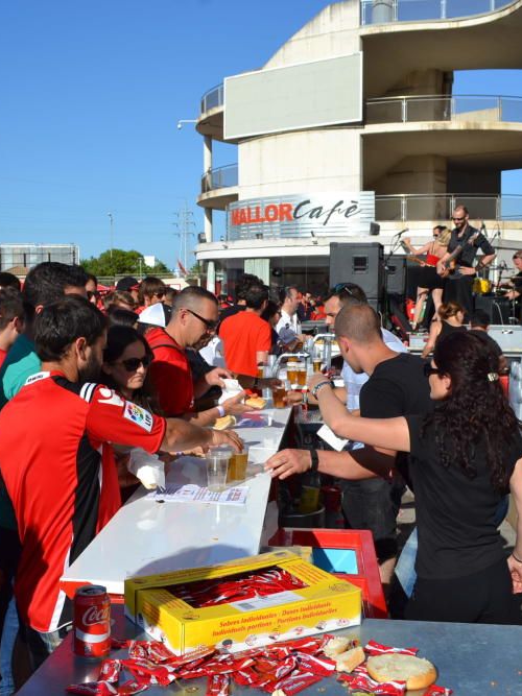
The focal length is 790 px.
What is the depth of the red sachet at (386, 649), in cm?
202.7
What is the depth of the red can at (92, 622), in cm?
205.3
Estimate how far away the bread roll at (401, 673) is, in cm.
187.4
